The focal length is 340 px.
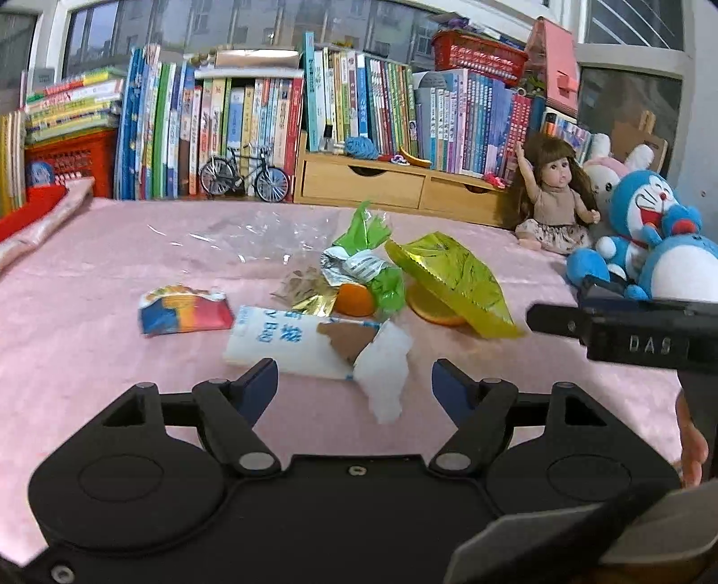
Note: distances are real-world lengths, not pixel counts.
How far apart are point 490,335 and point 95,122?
0.684 m

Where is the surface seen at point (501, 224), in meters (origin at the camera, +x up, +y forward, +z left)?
(0.132, 0.703, -0.328)

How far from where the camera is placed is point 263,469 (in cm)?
5.5

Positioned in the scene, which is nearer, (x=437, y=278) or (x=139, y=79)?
(x=437, y=278)

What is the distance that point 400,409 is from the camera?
214 mm

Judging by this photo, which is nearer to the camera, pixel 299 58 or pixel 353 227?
pixel 353 227

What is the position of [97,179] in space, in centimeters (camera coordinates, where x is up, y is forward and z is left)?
(19.2, 46.0, 47.9)

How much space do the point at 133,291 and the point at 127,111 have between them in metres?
0.410

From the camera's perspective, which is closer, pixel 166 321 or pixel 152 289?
pixel 166 321

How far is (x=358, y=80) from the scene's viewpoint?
577 millimetres

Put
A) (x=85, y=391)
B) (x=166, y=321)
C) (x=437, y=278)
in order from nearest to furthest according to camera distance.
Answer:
(x=85, y=391)
(x=166, y=321)
(x=437, y=278)

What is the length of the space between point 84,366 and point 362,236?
26.5 centimetres

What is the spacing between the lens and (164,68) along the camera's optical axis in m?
0.440

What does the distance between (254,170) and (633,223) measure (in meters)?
0.698

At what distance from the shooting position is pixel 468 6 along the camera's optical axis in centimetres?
59.8

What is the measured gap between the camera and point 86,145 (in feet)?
1.386

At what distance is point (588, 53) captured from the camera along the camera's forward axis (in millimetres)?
591

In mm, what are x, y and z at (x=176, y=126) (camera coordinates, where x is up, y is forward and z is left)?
(289, 506, 334)

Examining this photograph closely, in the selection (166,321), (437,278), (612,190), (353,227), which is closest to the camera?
(166,321)

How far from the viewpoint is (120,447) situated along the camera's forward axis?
5.2cm

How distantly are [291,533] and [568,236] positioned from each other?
2.332 feet

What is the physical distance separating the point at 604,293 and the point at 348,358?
15.05 inches

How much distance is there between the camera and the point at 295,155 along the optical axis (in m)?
0.577
